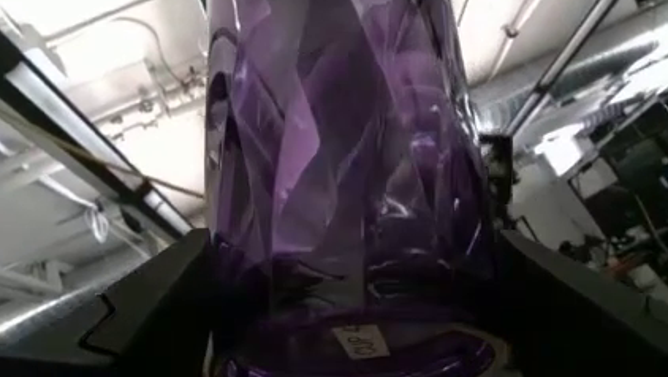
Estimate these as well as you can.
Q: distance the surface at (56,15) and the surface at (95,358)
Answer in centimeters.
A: They're about 263.0 cm apart.
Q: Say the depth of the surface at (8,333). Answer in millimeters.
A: That's 3968 mm.
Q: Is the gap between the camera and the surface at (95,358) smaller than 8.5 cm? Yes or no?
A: Yes.
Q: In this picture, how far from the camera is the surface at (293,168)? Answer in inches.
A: Estimated at 3.6 in.
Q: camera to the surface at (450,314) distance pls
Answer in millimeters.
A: 89 mm, roughly.
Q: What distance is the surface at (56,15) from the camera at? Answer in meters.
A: 2.234 m, roughly.
